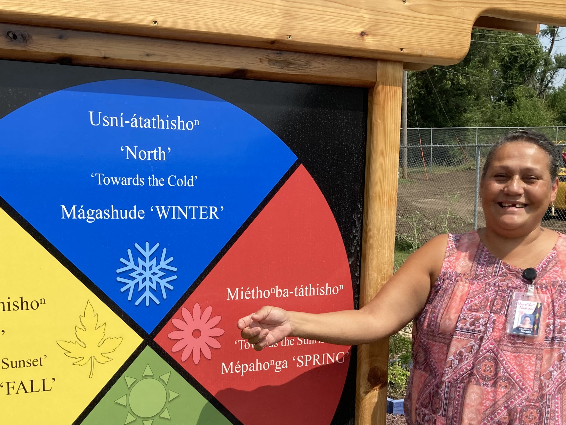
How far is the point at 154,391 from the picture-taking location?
1.66 m

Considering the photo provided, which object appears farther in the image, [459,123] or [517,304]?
[459,123]

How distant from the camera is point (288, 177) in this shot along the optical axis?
6.12 feet

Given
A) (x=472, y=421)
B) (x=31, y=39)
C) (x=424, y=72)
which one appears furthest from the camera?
(x=424, y=72)

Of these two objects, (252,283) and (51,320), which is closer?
(51,320)

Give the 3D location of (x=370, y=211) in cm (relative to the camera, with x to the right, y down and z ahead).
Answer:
(26, 0, 199)

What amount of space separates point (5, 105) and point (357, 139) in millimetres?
1014

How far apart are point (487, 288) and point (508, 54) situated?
147 ft

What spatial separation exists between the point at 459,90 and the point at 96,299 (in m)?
39.4

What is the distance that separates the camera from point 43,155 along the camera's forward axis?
1506 mm

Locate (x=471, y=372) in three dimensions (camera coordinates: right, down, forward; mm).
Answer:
(498, 427, 1786)

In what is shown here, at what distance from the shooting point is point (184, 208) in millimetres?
1687

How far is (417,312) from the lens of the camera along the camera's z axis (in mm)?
1934

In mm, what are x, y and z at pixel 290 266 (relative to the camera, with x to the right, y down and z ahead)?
(19, 156, 1864)

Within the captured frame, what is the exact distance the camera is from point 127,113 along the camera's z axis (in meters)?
1.60

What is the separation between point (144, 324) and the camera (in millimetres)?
1642

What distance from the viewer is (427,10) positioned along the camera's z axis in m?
1.94

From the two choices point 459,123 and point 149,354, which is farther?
point 459,123

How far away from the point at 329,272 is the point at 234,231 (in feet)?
1.12

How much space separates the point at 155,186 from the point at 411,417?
102 centimetres

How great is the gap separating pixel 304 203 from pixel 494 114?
40444 millimetres

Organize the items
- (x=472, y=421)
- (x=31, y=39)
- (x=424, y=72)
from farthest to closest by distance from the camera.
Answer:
1. (x=424, y=72)
2. (x=472, y=421)
3. (x=31, y=39)

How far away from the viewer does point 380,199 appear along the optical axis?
1998mm
